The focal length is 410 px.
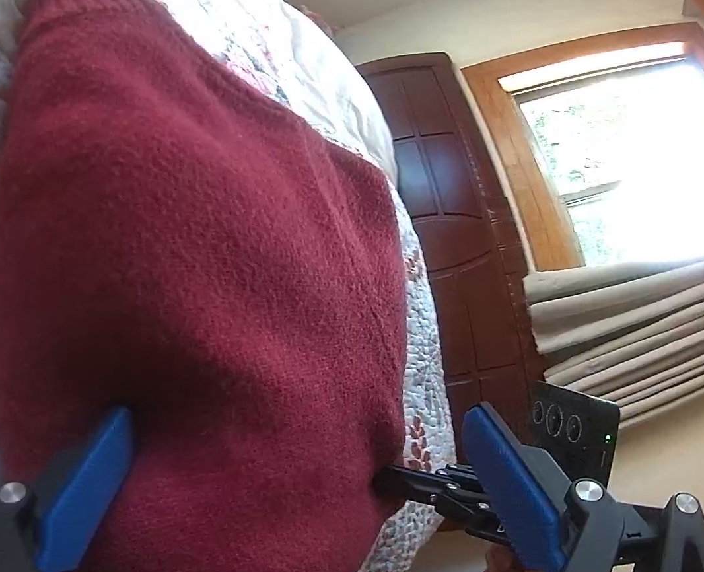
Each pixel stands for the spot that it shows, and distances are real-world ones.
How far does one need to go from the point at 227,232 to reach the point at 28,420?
3.30 inches

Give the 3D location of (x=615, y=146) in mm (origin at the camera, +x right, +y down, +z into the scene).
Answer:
(1145, -582, 1392)

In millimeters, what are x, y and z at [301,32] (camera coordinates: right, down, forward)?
(-130, -768, 1049)

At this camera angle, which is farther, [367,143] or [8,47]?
[367,143]

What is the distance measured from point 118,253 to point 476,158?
1511 mm

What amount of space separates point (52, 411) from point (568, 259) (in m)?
1.473

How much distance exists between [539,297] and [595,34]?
4.481 feet

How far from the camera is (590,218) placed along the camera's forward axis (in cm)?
138.4

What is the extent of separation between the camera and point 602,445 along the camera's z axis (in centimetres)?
19.7

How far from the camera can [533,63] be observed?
1.474 meters

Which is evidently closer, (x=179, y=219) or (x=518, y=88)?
(x=179, y=219)

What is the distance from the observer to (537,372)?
1151 millimetres

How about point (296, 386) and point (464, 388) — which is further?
point (464, 388)

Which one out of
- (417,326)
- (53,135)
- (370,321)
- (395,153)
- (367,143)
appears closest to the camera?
(53,135)

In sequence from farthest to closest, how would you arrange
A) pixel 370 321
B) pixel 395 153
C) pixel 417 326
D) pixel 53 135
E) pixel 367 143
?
pixel 395 153, pixel 367 143, pixel 417 326, pixel 370 321, pixel 53 135

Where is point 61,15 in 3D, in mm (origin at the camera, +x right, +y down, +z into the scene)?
(-96, -96, 90)

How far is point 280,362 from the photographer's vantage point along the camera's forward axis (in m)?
0.127

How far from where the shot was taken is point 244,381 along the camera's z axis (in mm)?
113

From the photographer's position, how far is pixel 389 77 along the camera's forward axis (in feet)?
5.193

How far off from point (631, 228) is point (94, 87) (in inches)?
66.76

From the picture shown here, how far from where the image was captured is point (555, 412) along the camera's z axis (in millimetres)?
259

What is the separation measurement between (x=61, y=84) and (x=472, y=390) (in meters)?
1.243

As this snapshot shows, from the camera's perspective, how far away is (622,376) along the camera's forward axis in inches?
39.28
